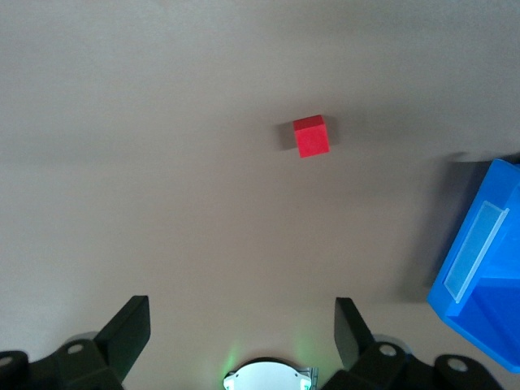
Prompt: If I poke the blue bin at x=479, y=249 on its left side, will it slide toward the centre of the photo?
[A] no [B] yes
Response: A

Prompt: If you had to nudge the red cube at x=309, y=129 into the gripper's reach, which direction, left or right, in the camera frame would you nudge it?
[A] right [B] left
Response: B

